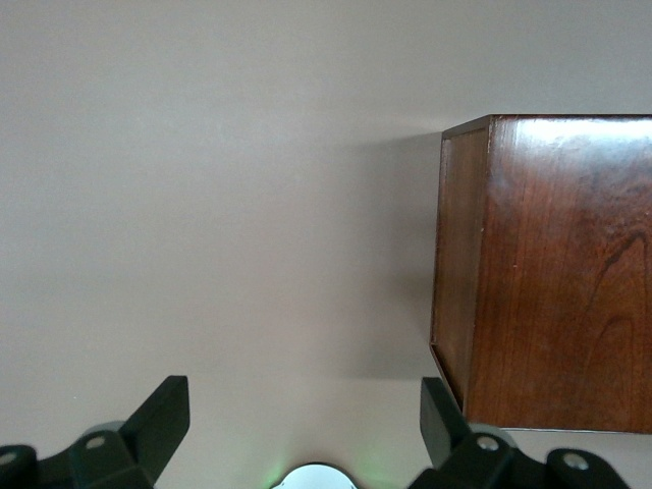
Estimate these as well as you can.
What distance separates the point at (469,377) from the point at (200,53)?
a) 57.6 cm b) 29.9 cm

a)

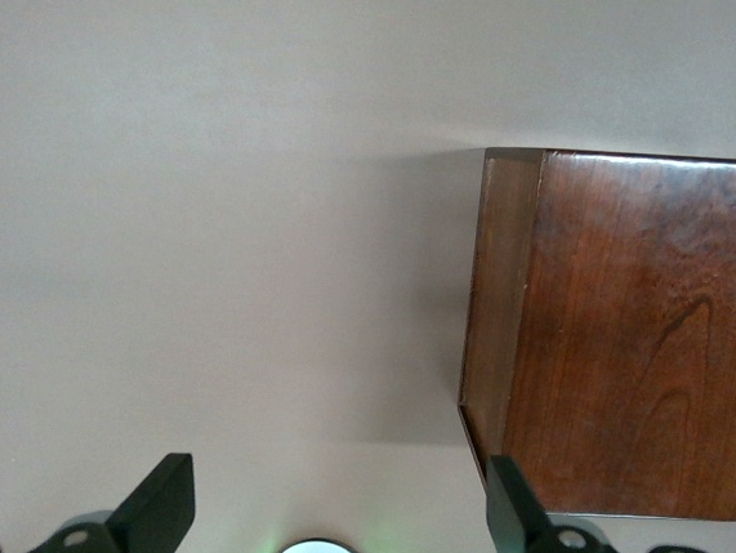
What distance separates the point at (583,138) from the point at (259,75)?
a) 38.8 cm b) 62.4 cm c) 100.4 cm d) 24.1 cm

a)

